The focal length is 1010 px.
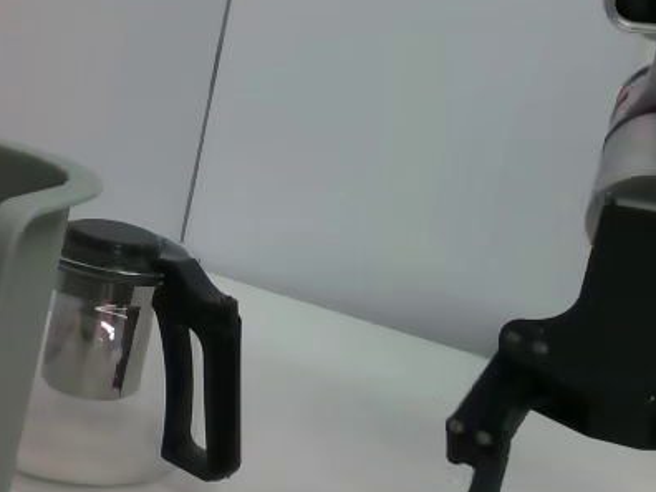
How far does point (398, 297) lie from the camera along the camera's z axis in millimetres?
925

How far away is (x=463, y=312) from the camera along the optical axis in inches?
35.98

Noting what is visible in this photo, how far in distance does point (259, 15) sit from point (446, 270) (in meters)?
0.285

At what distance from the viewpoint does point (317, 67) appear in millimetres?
899

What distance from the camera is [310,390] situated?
28.39 inches

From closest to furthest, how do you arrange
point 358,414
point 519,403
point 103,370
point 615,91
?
point 519,403 < point 103,370 < point 358,414 < point 615,91

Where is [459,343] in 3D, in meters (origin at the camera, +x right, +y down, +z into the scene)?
(0.120, 0.089, 0.920)

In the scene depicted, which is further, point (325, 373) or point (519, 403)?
point (325, 373)

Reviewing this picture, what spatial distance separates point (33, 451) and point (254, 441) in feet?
0.476

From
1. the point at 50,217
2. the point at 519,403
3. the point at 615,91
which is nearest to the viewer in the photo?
the point at 50,217

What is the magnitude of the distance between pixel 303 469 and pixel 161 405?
0.096m

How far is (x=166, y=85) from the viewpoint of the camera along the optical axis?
0.894m

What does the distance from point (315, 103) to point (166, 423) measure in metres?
0.451

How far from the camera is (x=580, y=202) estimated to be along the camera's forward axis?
0.869m

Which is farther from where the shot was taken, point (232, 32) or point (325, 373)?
point (232, 32)

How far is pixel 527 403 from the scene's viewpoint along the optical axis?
39.3 centimetres

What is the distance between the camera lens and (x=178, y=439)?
0.516 metres

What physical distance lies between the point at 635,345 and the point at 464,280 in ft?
1.747

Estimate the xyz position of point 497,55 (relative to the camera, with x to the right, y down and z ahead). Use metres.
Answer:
(0.145, -0.163, 0.860)

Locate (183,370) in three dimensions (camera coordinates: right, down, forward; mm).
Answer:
(-74, 63, 515)

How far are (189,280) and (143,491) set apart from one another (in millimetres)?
116

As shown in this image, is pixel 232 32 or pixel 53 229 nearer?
pixel 53 229

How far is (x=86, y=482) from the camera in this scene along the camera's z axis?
0.512m
